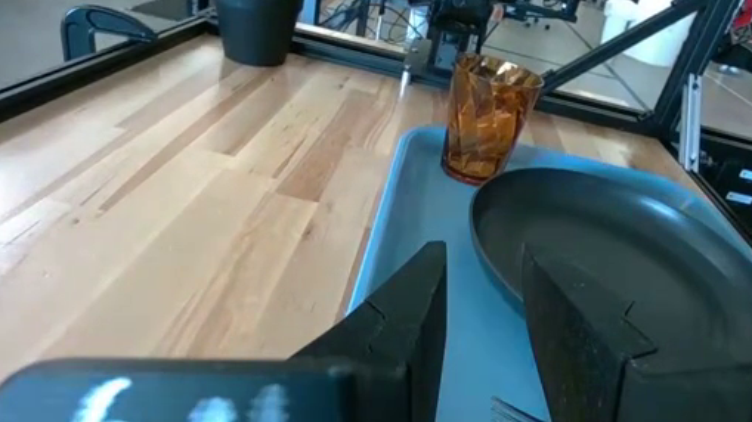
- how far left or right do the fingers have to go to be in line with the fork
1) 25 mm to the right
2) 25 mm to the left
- 1
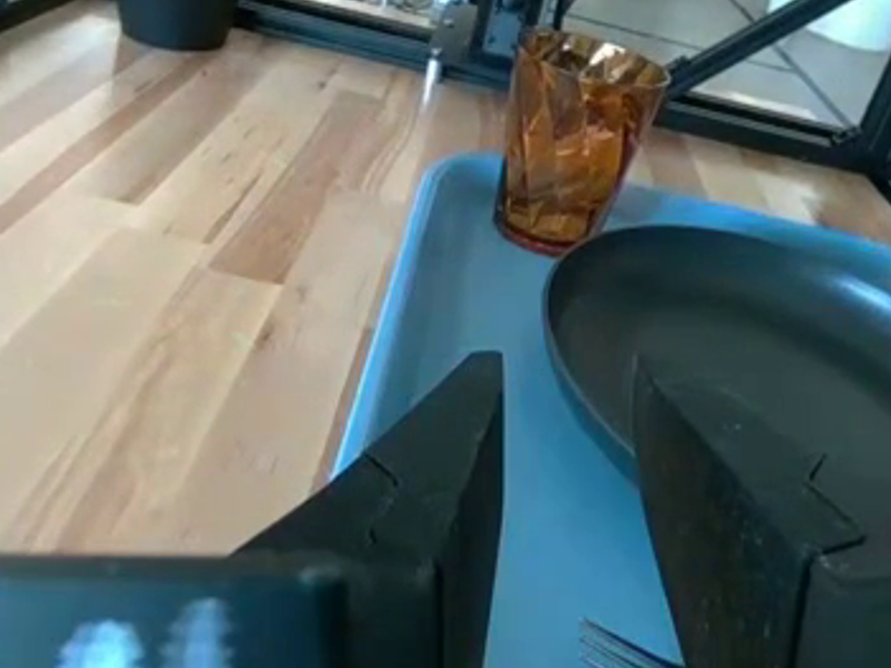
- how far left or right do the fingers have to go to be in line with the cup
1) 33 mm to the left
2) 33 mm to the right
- 2
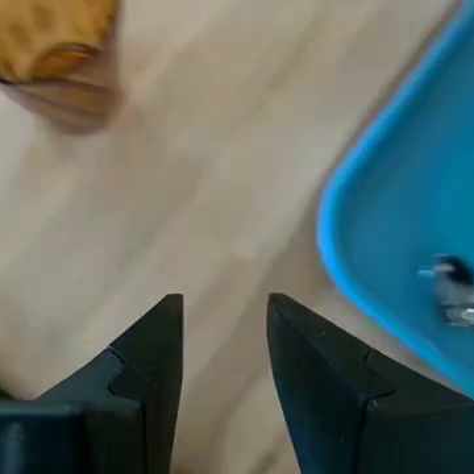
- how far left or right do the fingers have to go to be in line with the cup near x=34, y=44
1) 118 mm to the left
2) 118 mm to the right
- 1
